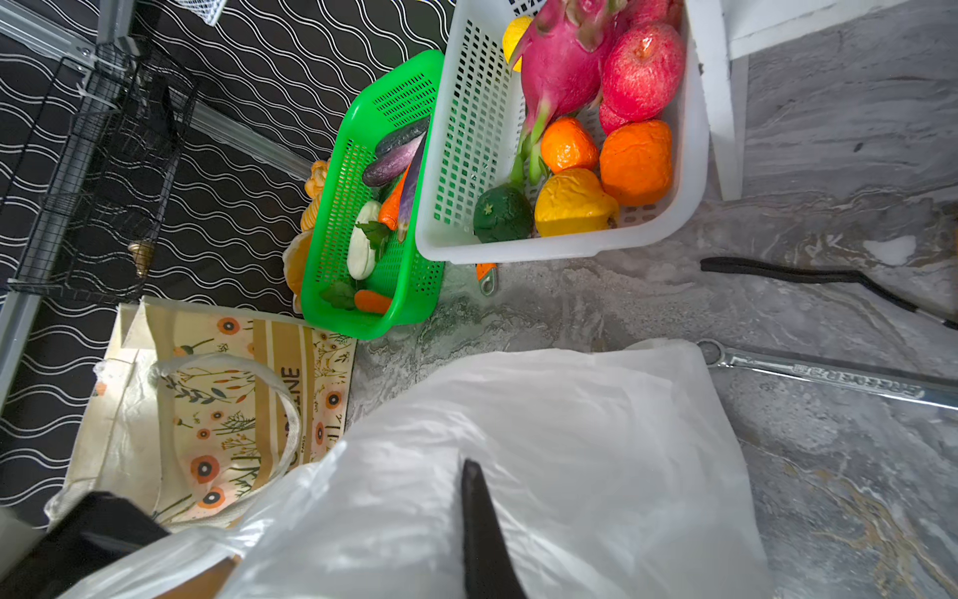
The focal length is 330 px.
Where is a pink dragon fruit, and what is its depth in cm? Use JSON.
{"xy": [560, 68], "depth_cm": 28.7}
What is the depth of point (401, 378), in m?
0.495
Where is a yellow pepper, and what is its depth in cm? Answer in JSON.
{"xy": [573, 202], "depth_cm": 28.4}
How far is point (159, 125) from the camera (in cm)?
53.1
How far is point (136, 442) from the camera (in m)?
0.468
